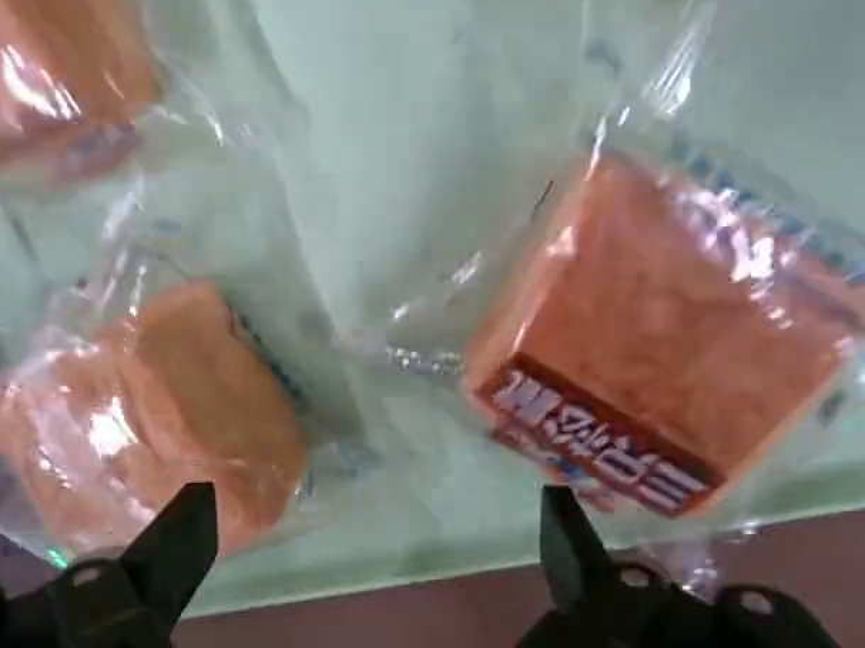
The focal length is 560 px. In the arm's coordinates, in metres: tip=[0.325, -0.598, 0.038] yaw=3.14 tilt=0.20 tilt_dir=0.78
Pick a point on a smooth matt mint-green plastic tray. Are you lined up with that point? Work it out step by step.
Smooth matt mint-green plastic tray: at (429, 74)
Spot straight below the gripper: (406, 428)
Gap right in the image ≈ 0.008 m
Gap up in the image ≈ 0.115 m
Image right, in the arm's axes = (cos(yaw), sin(yaw)) = (cos(3.14), sin(3.14)) = (-1.000, 0.002)
Image up, in the arm's axes = (-sin(yaw), cos(yaw)) = (-0.002, -1.000)
Move = gap right * image right + gap up * image up = 0.008 * (-1.000, 0.002) + 0.115 * (-0.002, -1.000) = (-0.008, -0.115) m
Goal = tip + move = (0.325, -0.598) + (-0.008, -0.115) = (0.317, -0.713) m
Distance to move = sqrt((-0.008)^2 + (-0.115)^2) = 0.115 m
Lined up (within 0.02 m)? 0.115 >= 0.02, so no
